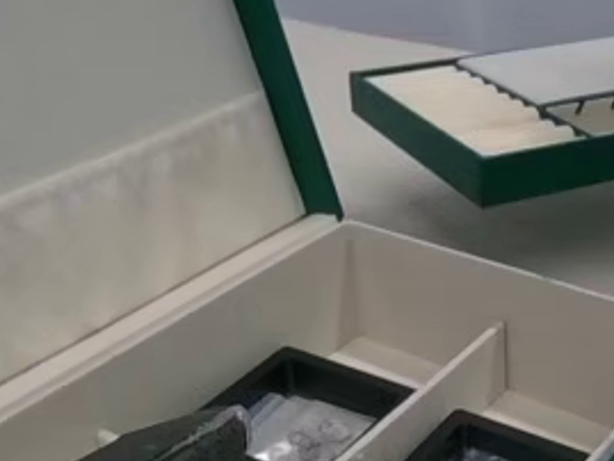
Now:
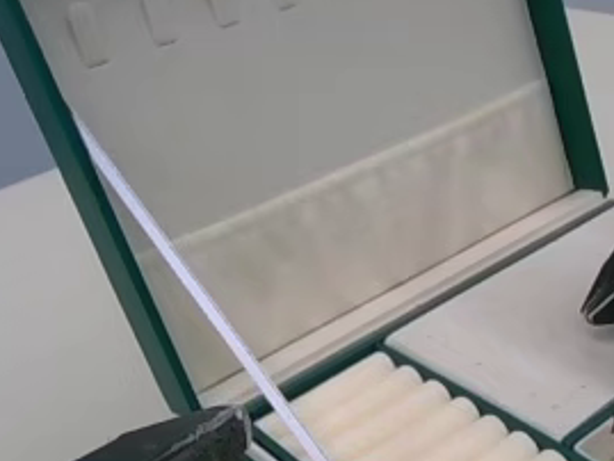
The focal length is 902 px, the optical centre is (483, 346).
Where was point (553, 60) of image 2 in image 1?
[270, 69]
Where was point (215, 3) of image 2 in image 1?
out of view
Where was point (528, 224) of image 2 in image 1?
[251, 255]
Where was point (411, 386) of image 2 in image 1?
hidden
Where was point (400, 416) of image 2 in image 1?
out of view
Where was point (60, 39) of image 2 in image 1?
out of view
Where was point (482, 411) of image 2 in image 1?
out of view
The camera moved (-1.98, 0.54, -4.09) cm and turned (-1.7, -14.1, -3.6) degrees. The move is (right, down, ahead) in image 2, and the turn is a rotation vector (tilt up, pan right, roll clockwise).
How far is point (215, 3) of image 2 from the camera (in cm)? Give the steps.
Match in image 1: out of view, so can't triangulate
Depth ≈ 29.8 cm
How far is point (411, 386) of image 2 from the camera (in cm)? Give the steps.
Match in image 1: hidden, so can't triangulate
Depth ≈ 31.1 cm
